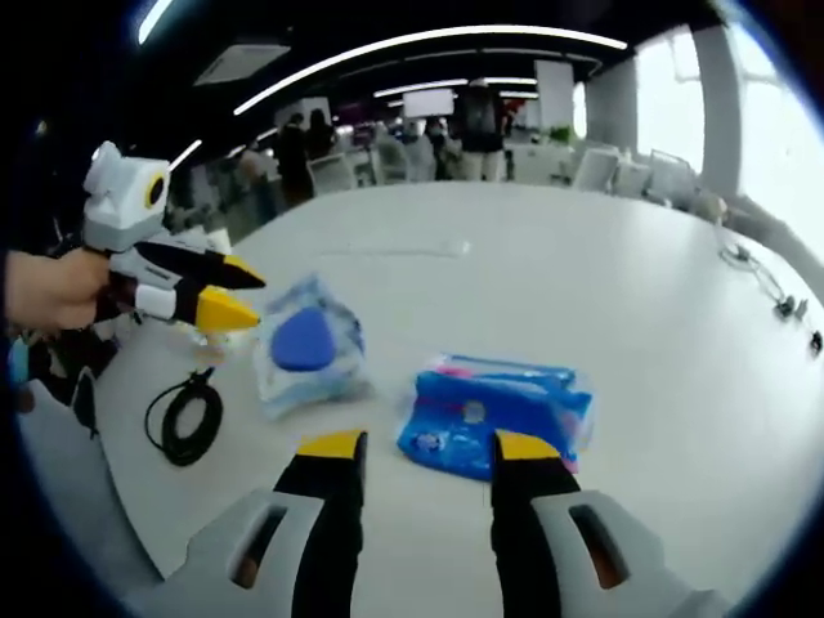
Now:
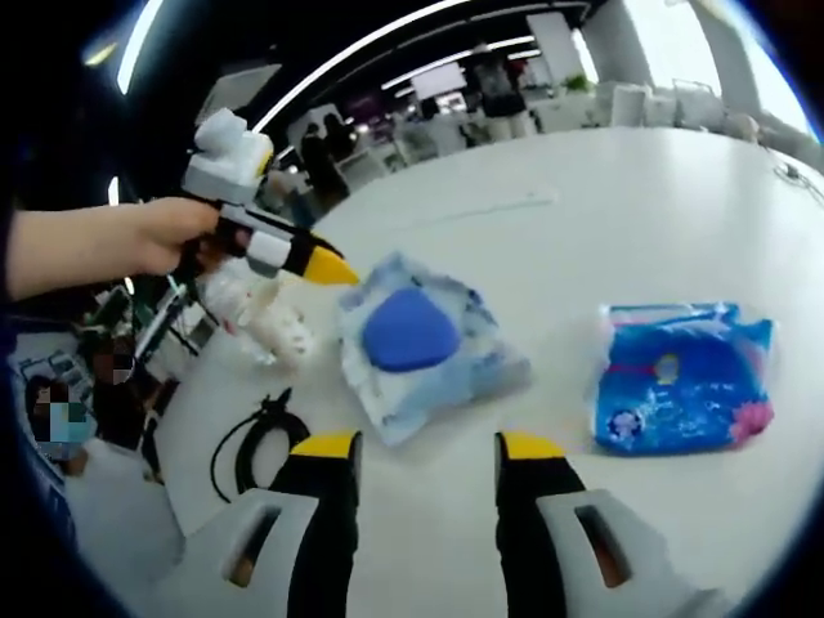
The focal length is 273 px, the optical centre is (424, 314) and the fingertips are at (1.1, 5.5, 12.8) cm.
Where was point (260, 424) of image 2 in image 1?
[186, 391]
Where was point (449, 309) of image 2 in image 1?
[336, 332]
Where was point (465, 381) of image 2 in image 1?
[327, 386]
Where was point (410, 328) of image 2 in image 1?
[305, 340]
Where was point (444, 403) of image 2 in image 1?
[309, 397]
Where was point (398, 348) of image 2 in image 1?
[293, 352]
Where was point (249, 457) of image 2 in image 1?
[175, 414]
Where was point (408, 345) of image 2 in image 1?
[300, 352]
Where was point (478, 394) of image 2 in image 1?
[331, 397]
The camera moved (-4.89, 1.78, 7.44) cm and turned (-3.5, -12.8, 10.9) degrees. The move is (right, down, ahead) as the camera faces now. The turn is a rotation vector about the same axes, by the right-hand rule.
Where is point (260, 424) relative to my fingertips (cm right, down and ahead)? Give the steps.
Match in image 1: (186, 391)
Lens distortion: too large to triangulate
Depth by eye ~ 21.5 cm
Right of the camera ~ -16.0 cm
Down from the camera ~ 10.7 cm
From the fingertips = (right, down, depth) - fingertips = (-16.0, 10.7, 21.5) - (1.1, 5.5, 12.8) = (-17.1, 5.2, 8.7) cm
Would the fingertips close on that exact spot? no
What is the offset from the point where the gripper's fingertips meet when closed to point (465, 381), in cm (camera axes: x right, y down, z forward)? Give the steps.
Match in image 1: (327, 386)
Lens distortion: too large to triangulate
Depth by eye ~ 17.5 cm
Right of the camera ~ 2.7 cm
Down from the camera ~ 4.5 cm
From the fingertips = (right, down, depth) - fingertips = (2.7, 4.5, 17.5) - (1.1, 5.5, 12.8) = (1.6, -1.0, 4.7) cm
Would the fingertips close on that exact spot? no
